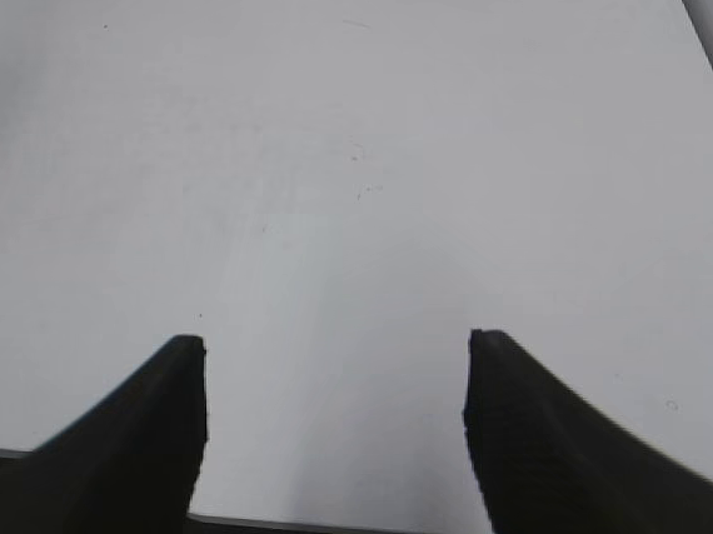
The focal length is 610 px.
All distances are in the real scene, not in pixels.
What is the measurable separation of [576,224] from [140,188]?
317 millimetres

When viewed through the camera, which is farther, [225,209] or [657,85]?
[657,85]

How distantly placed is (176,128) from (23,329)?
0.633 feet

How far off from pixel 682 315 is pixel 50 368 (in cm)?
39.3

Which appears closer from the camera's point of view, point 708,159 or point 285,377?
point 285,377

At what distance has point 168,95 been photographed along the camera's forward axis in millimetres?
502

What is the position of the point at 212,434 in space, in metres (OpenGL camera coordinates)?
(-0.080, -0.093, -0.343)

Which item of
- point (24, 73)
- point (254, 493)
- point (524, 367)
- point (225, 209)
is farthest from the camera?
point (24, 73)

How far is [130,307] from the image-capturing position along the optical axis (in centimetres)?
38.7

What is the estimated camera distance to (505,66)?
545 millimetres

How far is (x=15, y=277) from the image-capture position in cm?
39.5

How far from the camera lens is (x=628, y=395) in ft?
1.216

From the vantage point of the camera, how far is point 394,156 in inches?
18.83

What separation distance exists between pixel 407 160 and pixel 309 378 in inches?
7.77

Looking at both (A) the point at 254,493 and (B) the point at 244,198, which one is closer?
(A) the point at 254,493

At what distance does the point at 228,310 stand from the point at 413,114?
0.764 ft

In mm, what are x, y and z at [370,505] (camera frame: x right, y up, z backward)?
(7, -125, -327)

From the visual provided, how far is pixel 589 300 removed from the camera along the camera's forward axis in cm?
40.9

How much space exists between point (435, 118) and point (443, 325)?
0.197 meters

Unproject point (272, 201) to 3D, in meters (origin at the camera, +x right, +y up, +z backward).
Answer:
(-0.061, 0.047, -0.444)

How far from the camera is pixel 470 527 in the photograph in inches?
12.71

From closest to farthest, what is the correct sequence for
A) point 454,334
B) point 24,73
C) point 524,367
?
point 524,367, point 454,334, point 24,73

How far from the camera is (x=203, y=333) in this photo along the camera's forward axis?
37.9 centimetres
